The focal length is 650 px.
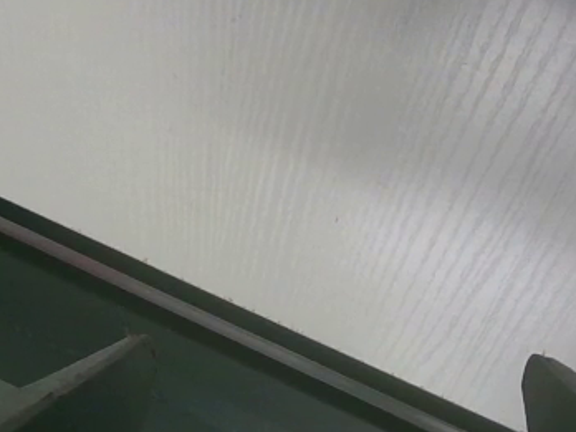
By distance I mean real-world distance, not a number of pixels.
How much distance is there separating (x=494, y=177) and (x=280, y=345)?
135mm

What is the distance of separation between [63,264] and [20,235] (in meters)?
0.025

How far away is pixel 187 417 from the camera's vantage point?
359mm

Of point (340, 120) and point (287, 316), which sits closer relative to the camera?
point (340, 120)

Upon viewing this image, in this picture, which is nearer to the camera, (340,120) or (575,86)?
(575,86)

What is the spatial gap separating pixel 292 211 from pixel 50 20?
108 mm

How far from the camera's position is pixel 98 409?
0.388 ft

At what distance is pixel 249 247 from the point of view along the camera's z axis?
0.871ft

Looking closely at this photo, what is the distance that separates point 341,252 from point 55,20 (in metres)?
0.131

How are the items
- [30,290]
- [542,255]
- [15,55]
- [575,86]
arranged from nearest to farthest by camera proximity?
1. [575,86]
2. [542,255]
3. [15,55]
4. [30,290]

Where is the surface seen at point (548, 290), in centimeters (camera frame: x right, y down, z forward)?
(9.1, 2.6, 21.8)

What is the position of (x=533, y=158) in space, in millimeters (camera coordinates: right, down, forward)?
(75, -18, 192)

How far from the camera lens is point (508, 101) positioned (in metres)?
0.186

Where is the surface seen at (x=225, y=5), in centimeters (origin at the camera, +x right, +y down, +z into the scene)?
(-1.9, -6.5, 20.7)

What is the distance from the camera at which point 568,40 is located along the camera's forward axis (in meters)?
0.169

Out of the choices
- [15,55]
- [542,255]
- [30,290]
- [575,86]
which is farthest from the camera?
[30,290]

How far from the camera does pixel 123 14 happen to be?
8.87 inches

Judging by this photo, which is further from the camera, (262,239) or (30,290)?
(30,290)

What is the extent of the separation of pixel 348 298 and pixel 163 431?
181 millimetres

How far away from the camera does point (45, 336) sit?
366 millimetres

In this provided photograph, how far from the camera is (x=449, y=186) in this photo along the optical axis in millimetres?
210

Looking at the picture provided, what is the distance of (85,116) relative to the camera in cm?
26.1

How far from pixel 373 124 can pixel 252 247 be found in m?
0.081
